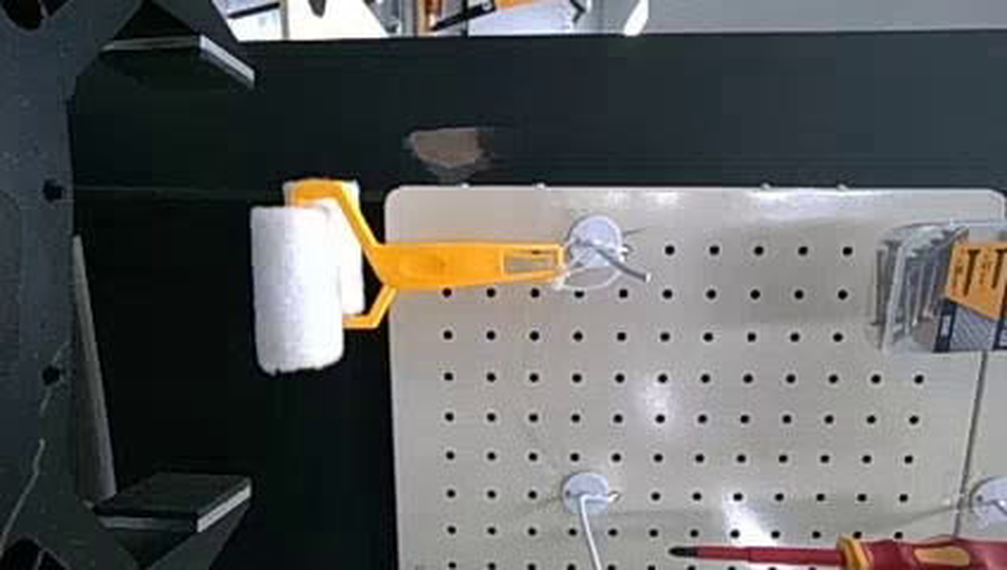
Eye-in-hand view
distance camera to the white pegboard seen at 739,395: 349 mm.
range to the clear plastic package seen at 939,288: 240 mm.
